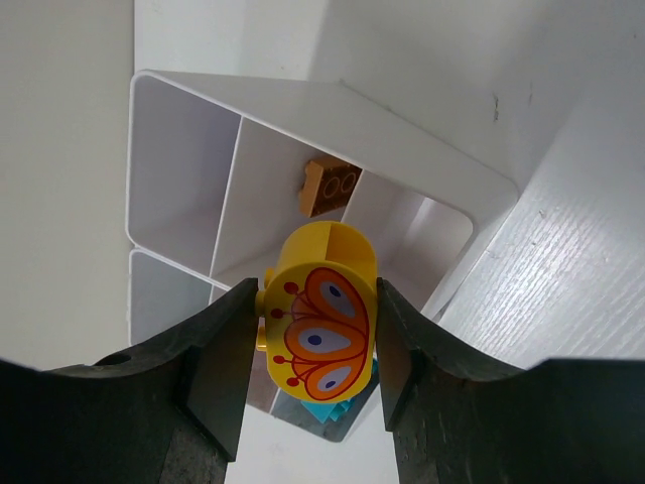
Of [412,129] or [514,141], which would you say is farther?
[412,129]

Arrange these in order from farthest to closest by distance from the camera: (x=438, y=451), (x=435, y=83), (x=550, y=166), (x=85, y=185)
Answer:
(x=85, y=185), (x=435, y=83), (x=550, y=166), (x=438, y=451)

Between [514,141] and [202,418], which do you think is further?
[514,141]

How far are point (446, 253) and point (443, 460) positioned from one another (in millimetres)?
190

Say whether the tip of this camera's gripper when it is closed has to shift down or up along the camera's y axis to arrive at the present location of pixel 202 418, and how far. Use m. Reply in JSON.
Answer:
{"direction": "down", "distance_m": 0.019}

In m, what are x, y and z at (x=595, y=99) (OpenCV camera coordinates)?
(0.120, -0.064, 0.178)

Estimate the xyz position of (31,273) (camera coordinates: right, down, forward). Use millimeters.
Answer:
(-344, 40, 448)

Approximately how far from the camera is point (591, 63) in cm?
17.6

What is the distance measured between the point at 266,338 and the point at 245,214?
0.08 meters

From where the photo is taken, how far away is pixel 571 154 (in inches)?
7.50

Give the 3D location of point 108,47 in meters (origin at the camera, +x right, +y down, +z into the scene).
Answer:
(-0.220, -0.188, 0.385)

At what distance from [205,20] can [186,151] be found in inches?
7.07

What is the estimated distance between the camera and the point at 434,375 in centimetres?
6.7

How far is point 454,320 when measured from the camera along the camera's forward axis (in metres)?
0.26

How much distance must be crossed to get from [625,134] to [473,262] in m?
0.10

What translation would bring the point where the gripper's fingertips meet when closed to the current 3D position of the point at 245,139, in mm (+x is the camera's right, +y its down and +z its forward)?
(-31, -62, 21)

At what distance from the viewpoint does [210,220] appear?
0.804 ft

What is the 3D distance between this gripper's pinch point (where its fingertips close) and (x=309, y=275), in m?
0.02

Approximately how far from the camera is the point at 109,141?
1.433ft

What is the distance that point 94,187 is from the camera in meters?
0.45

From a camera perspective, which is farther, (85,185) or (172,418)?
(85,185)

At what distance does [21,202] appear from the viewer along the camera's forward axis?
39.9 centimetres

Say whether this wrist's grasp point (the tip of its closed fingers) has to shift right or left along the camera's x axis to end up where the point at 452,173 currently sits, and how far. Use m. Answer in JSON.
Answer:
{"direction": "right", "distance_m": 0.062}

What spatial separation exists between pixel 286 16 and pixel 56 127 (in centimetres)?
27.0

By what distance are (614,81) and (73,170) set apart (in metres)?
0.47

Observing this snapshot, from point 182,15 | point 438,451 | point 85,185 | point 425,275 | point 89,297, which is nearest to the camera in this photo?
point 438,451

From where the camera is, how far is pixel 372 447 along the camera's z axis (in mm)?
347
